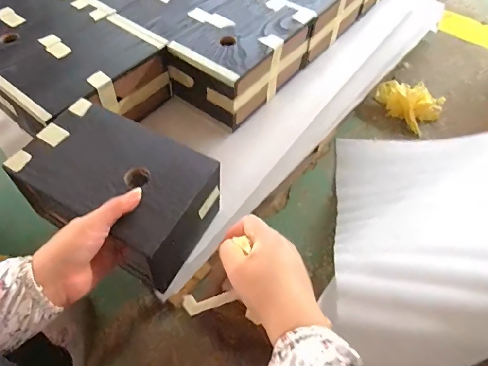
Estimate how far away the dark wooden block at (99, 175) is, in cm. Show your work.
Edge pixels: (34, 138), (198, 242)
Physical size ≈ 24.4 cm
Apparent size = √((198 - 34)² + (242 - 138)²) = 194 px
Focal length ≈ 370 px
Depth = focal length · physical size / apparent size = 370 · 24.4 / 194 = 46.5 cm
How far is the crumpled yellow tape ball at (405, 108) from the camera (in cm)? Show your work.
Edge pixels: (384, 82), (436, 120)
Physical size ≈ 19.2 cm
Apparent size = √((436 - 384)² + (120 - 82)²) = 64 px
Depth = focal length · physical size / apparent size = 370 · 19.2 / 64 = 111.0 cm
